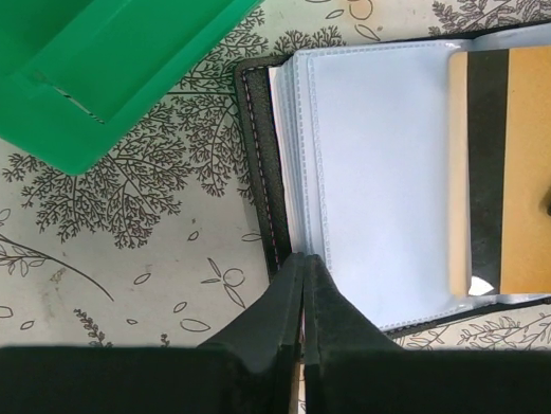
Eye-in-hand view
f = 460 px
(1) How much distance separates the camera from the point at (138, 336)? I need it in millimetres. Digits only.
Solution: 154
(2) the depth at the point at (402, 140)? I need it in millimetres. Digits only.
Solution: 147
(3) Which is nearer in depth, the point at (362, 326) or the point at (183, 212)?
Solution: point at (362, 326)
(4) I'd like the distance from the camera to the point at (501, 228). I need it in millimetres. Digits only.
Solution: 150
